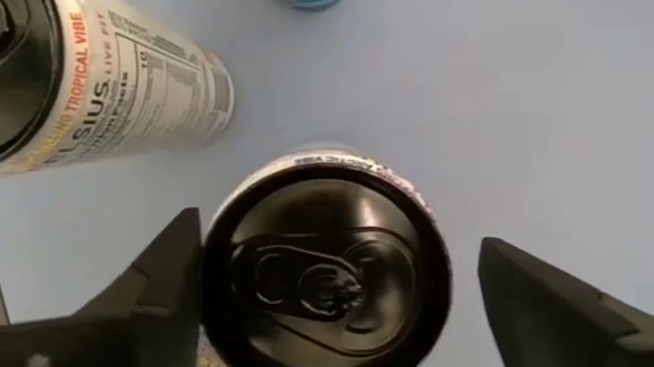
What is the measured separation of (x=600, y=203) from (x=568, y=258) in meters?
0.035

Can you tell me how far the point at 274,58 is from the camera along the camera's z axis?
23.1 centimetres

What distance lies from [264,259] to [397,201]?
0.092 ft

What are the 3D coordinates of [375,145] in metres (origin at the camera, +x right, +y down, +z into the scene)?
(0.027, -0.021, 0.235)

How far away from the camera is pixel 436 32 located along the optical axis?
8.98 inches

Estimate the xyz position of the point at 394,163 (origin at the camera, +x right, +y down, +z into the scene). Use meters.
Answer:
(0.037, -0.011, 0.236)

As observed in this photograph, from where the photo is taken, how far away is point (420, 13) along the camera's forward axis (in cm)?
22.7

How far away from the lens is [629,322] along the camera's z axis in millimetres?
62

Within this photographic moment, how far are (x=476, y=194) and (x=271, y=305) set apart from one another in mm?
180

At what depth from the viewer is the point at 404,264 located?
0.274 ft

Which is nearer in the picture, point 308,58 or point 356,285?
point 356,285

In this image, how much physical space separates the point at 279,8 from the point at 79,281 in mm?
189

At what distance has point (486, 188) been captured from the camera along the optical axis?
236 mm

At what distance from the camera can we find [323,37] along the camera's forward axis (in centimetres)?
22.9

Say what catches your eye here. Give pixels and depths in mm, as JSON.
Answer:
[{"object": "black-topped can", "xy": [325, 281], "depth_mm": 83}]

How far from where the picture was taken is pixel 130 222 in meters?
0.241

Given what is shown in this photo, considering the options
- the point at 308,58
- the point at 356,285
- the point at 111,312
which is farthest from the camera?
the point at 308,58

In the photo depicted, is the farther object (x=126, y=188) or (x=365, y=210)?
(x=126, y=188)
